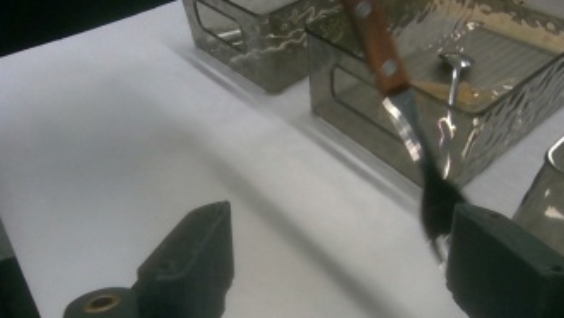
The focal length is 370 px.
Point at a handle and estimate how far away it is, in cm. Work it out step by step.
Location: (378, 60)
Edge pixels: (364, 47), (391, 35)
Span in pixels = √((391 - 364)² + (47 - 35)²) = 30 px
Physical span ≈ 1.2 cm
Distance from the camera = focal length × physical span / span in pixels = 370 × 1.2 / 30 = 14.8 cm
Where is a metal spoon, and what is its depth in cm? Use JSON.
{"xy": [457, 60], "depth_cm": 35.1}
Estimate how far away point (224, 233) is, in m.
0.094
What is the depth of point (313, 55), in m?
0.289
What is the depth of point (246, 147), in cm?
31.3
